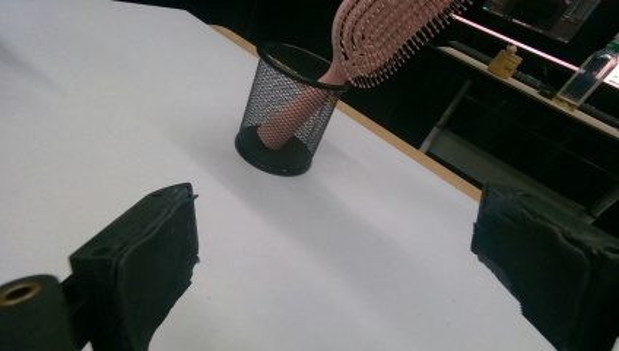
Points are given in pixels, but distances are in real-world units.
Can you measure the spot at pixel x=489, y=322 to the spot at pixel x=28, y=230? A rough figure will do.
33 centimetres
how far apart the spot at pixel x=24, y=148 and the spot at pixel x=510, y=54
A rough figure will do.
131 centimetres
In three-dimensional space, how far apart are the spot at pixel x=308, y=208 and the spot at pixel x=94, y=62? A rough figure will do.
29 centimetres
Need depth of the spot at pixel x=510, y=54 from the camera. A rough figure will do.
109 centimetres
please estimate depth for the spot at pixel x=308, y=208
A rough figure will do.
29 centimetres
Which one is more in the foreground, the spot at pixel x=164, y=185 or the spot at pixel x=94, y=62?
the spot at pixel x=164, y=185
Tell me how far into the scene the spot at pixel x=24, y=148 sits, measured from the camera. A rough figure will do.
22 centimetres
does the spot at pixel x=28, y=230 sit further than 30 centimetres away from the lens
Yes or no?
no
